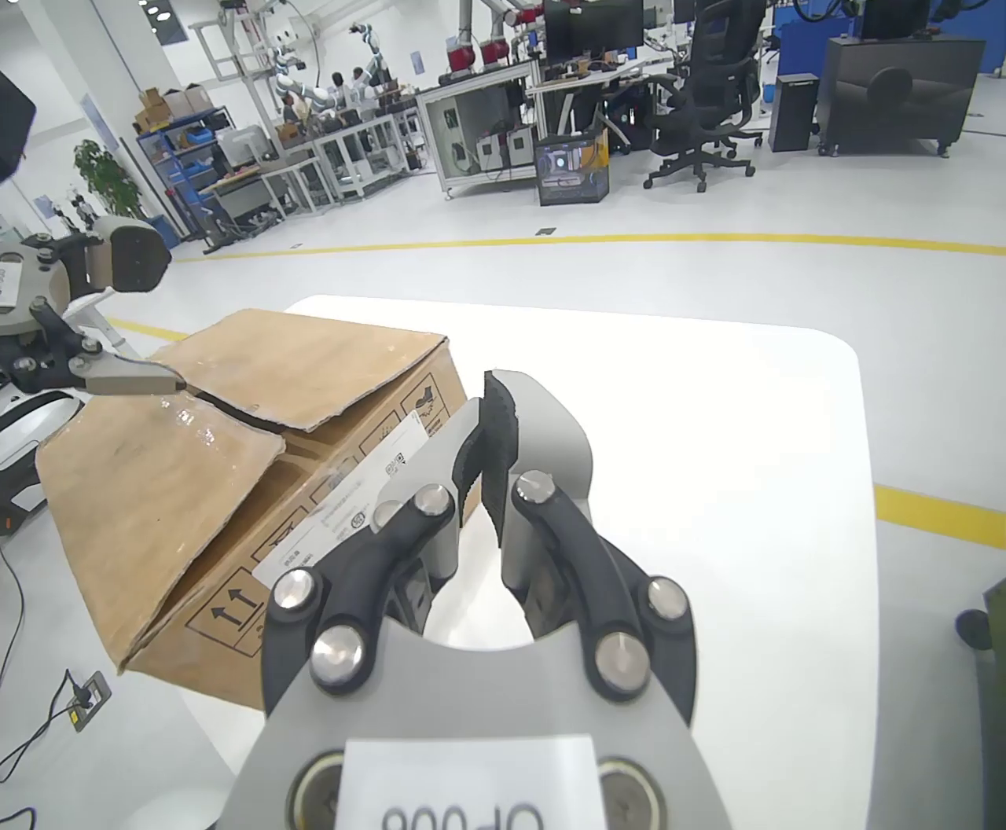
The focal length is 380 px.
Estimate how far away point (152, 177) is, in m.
4.52
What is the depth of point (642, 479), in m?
0.33
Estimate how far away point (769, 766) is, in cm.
17.9
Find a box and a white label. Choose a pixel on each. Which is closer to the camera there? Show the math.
Box: pixel (173, 493), depth ≈ 20.4 cm
White label: pixel (519, 782), depth ≈ 4.8 cm
Comparison: 4.8 < 20.4
Answer: white label
